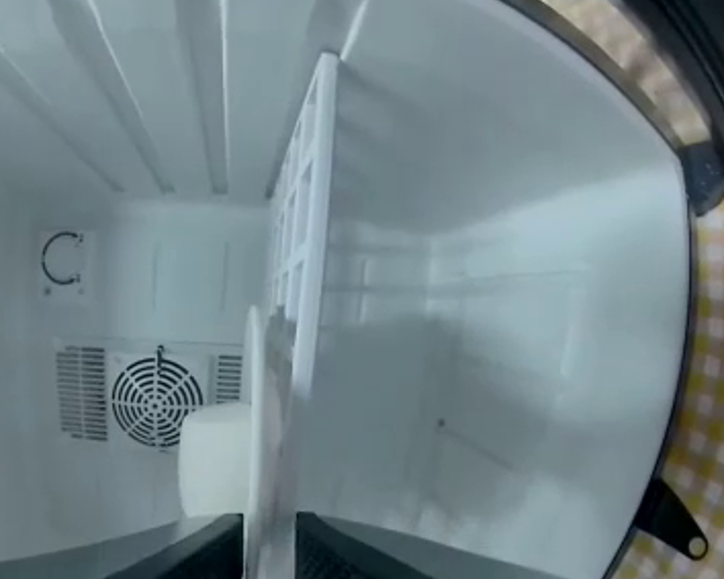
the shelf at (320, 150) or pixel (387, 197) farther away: pixel (387, 197)
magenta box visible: no
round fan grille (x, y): (158, 391)
